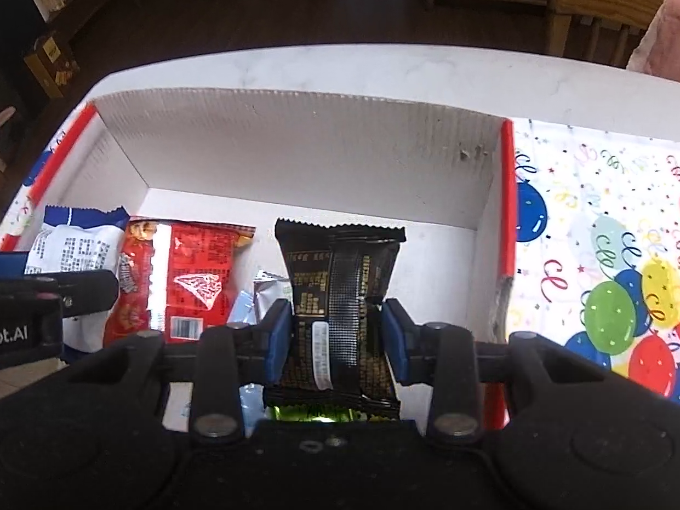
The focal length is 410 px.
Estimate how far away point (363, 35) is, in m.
1.653
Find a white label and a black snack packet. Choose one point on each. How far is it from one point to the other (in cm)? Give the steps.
White label: pixel (320, 327), depth ≈ 13.6 cm
Black snack packet: pixel (341, 265), depth ≈ 14.4 cm
Gap in the image plane ≈ 2.2 cm
Depth gap = 14.4 - 13.6 = 0.8 cm
Total distance = √(gap in the image plane² + depth gap²) = √(2.2² + 0.8²) = 2.3 cm
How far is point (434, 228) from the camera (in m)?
0.281
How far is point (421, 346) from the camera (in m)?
0.100
